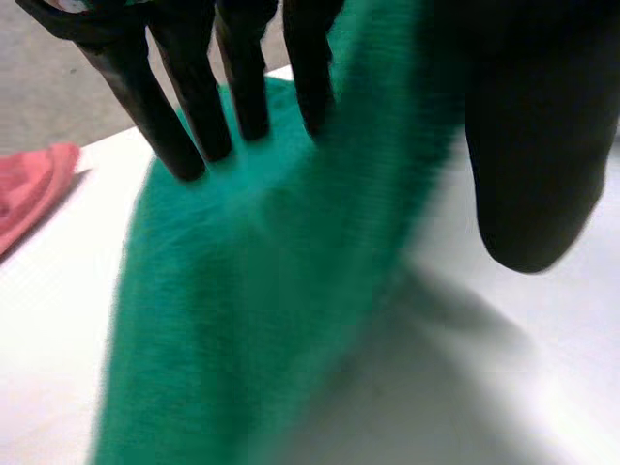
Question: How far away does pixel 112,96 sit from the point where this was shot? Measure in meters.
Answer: Around 0.580 m.

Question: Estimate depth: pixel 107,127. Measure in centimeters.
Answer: Around 59.8 cm.

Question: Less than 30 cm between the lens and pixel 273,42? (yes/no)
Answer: No.

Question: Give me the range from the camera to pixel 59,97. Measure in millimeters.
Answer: Around 556 mm.

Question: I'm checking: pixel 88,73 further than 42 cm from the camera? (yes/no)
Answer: Yes.

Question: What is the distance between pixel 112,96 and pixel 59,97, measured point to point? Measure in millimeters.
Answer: Around 71 mm.

